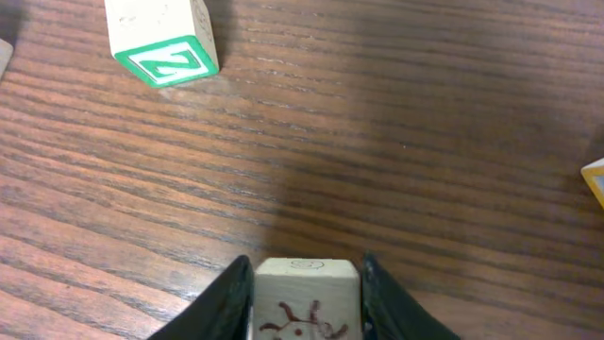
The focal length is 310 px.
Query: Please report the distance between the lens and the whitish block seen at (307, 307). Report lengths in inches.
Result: 3.1
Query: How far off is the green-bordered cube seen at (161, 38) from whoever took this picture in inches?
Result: 4.0
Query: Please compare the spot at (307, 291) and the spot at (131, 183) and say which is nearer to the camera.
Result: spot at (307, 291)
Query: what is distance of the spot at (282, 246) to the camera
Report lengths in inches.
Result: 4.7
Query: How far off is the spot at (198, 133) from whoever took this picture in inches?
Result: 5.1
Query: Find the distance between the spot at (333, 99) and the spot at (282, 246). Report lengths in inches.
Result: 2.5
